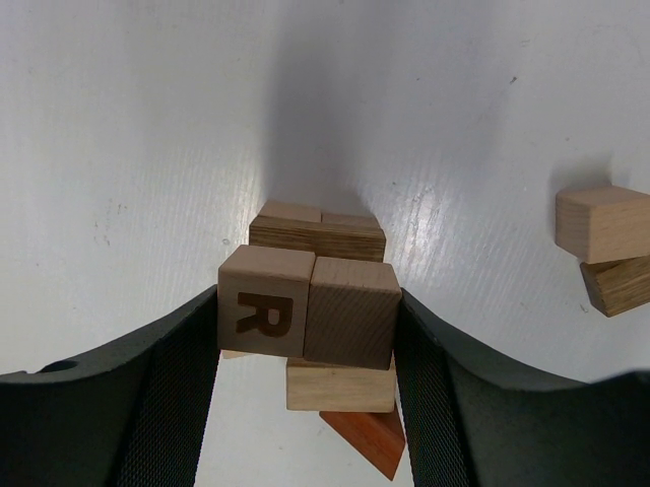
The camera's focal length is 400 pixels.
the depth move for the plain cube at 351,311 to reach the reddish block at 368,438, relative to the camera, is farther
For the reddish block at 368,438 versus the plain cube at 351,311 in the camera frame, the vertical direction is down.
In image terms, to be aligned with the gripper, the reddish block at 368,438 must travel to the left.
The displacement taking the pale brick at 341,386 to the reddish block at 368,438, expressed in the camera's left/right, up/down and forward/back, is 0.02m to the right, 0.04m down and 0.01m forward.
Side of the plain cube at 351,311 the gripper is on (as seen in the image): left
